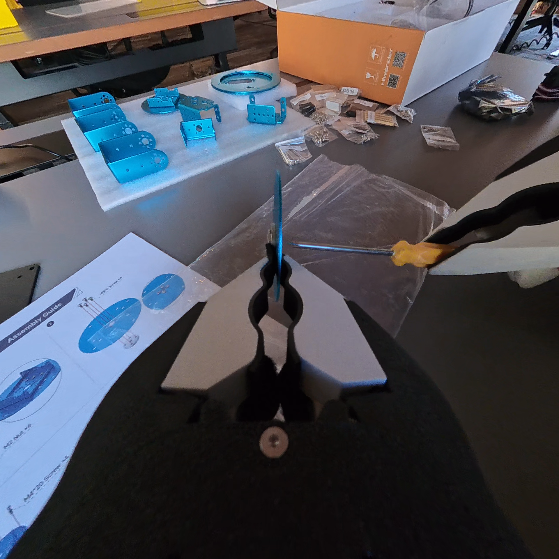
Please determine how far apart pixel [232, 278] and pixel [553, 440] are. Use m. Straight line: 0.233 meters.
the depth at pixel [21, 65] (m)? 0.778 meters or so.
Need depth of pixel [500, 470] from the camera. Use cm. That's 13.0 centimeters.
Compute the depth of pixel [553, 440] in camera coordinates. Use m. 0.137 meters, roughly.
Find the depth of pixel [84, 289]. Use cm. The camera is 20.6 centimeters from pixel [84, 289].
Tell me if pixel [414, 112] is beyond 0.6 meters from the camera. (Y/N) N
